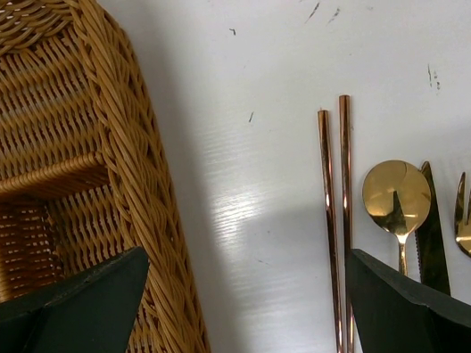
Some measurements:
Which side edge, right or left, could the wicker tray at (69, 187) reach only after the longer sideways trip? Right
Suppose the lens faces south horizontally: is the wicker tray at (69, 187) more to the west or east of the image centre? East
